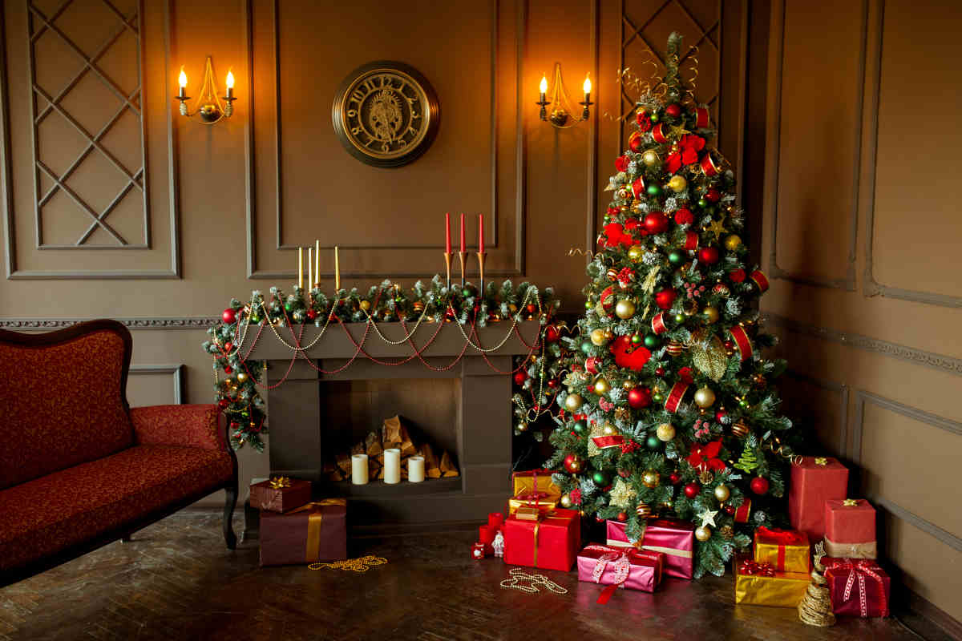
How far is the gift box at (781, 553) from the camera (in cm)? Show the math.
Edges: (752, 551), (810, 551)
True size: about 24.1 cm
Apparent size = 810 - 752 = 58 px
Focal length: about 810 px
Distance = focal length * true size / apparent size = 810 * 24.1 / 58 = 336.6 cm
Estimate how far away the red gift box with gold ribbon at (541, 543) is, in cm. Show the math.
Edges: (503, 540), (581, 540)
True size: about 35.4 cm
Apparent size = 581 - 503 = 78 px
Distance = focal length * true size / apparent size = 810 * 35.4 / 78 = 367.6 cm
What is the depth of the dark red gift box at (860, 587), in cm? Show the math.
Edges: (827, 584), (890, 584)
True size: about 25.2 cm
Apparent size = 890 - 827 = 63 px
Distance = focal length * true size / apparent size = 810 * 25.2 / 63 = 324.0 cm
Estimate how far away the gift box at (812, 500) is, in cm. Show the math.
Edges: (818, 457), (818, 538)
True size: about 35.6 cm
Apparent size = 538 - 457 = 81 px
Distance = focal length * true size / apparent size = 810 * 35.6 / 81 = 356.0 cm
